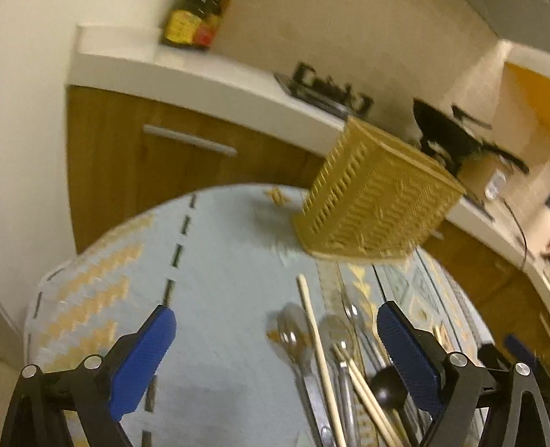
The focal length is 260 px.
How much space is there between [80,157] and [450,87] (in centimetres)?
124.1

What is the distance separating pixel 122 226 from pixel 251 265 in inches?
5.18

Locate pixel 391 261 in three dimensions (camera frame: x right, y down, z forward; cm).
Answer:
(16.1, 5.2, 33.3)

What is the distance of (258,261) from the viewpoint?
0.25m

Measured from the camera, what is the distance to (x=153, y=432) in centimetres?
10.4

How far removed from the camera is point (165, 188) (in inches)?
15.62

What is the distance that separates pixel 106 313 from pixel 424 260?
1.452 ft

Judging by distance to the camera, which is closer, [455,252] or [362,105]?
[455,252]

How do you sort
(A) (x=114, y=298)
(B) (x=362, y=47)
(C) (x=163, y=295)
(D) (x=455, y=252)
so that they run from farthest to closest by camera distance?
(B) (x=362, y=47), (D) (x=455, y=252), (C) (x=163, y=295), (A) (x=114, y=298)

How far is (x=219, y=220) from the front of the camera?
0.27m

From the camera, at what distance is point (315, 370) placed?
18.0 cm

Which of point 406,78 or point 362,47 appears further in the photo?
point 406,78

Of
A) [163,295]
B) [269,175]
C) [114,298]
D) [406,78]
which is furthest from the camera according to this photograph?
[406,78]

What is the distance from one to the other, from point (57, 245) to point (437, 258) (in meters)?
0.86

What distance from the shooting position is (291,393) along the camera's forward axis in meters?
0.16

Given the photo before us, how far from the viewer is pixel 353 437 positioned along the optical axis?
140mm

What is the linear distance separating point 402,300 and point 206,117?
0.35 meters

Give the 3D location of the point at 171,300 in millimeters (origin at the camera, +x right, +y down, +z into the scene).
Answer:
(-79, 58, 183)

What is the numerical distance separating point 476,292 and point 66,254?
121.4cm

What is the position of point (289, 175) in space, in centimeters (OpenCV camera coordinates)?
(2.2, -7.3, 39.8)

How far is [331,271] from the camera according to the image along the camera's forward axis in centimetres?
28.0

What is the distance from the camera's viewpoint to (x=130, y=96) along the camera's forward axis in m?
0.29
